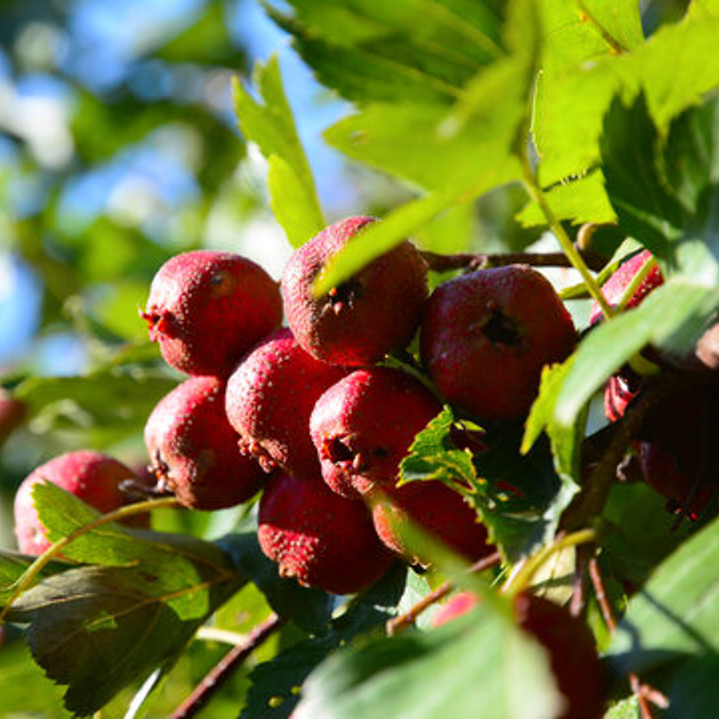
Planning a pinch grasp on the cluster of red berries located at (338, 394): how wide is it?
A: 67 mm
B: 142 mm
A
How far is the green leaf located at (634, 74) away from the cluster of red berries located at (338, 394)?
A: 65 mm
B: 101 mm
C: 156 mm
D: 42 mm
A
